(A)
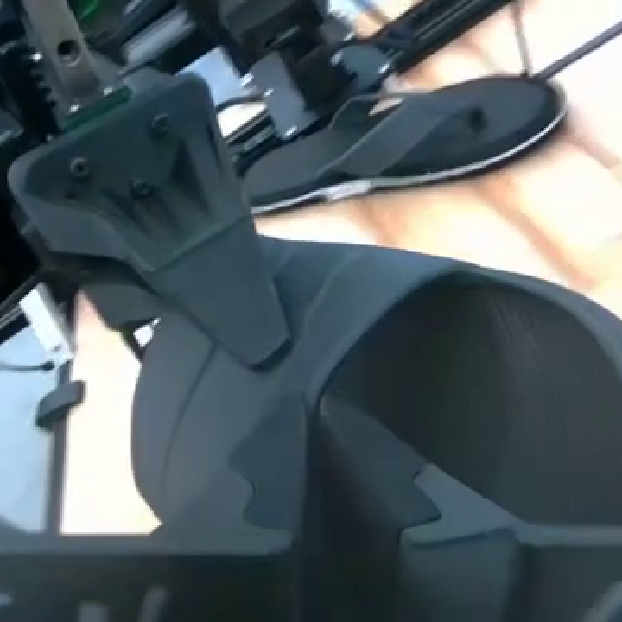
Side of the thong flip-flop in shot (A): right.
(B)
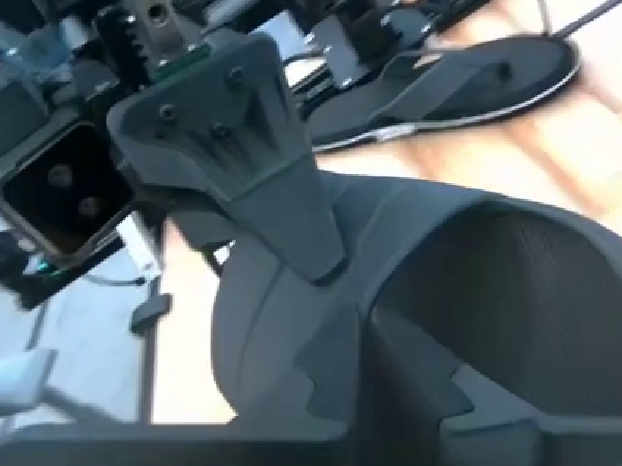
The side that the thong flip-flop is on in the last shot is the right.
